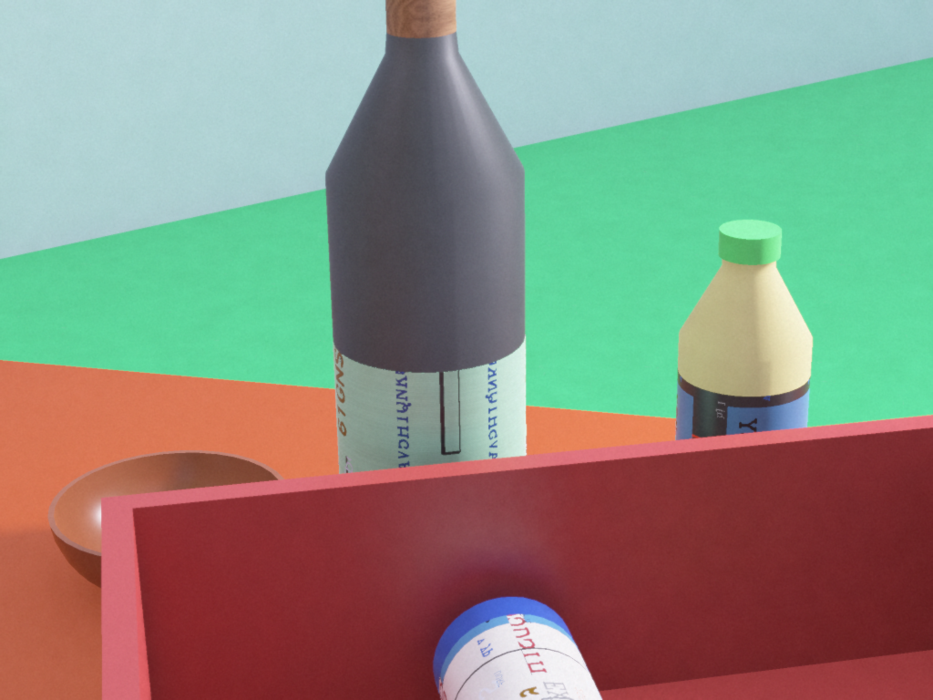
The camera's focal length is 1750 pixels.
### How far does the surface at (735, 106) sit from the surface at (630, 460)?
3.68 m

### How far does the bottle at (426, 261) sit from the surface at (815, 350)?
2.21 m

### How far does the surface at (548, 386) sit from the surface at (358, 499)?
2.02 m

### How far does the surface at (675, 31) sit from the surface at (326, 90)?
0.98 m

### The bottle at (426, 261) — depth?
0.74 m

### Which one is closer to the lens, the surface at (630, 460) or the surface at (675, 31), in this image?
the surface at (630, 460)

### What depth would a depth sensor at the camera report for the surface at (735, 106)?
4.34 m

